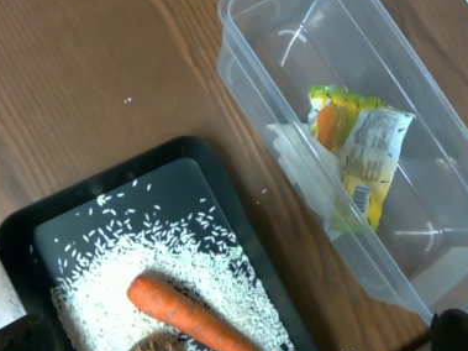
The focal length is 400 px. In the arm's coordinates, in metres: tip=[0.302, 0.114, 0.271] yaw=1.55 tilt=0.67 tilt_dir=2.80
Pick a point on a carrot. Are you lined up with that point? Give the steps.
Carrot: at (154, 297)
Going straight down, the gripper lands at: (166, 278)
Gap right in the image ≈ -0.010 m
Gap up in the image ≈ -0.014 m
Image right, in the arm's axes = (cos(yaw), sin(yaw)) = (cos(1.55), sin(1.55)) = (0.021, 1.000)
Image up, in the arm's axes = (-sin(yaw), cos(yaw)) = (-1.000, 0.021)
Move = gap right * image right + gap up * image up = -0.010 * (0.021, 1.000) + (-0.014) * (-1.000, 0.021) = (0.014, -0.010) m
New position = tip + move = (0.302, 0.114) + (0.014, -0.010) = (0.316, 0.104) m
Length of the move = sqrt(0.014^2 + (-0.010)^2) = 0.017 m
Lined up (within 0.02 m)? 0.017 < 0.02, so yes
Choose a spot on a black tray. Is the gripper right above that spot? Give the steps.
Black tray: at (31, 274)
Going straight down, the gripper lands at: (166, 278)
Gap right in the image ≈ -0.112 m
Gap up in the image ≈ 0.003 m
Image right, in the arm's axes = (cos(yaw), sin(yaw)) = (cos(1.55), sin(1.55)) = (0.021, 1.000)
Image up, in the arm's axes = (-sin(yaw), cos(yaw)) = (-1.000, 0.021)
Move = gap right * image right + gap up * image up = -0.112 * (0.021, 1.000) + 0.003 * (-1.000, 0.021) = (-0.005, -0.112) m
New position = tip + move = (0.302, 0.114) + (-0.005, -0.112) = (0.297, 0.002) m
Length of the move = sqrt((-0.005)^2 + (-0.112)^2) = 0.112 m
Lined up (within 0.02 m)? 0.112 >= 0.02, so no
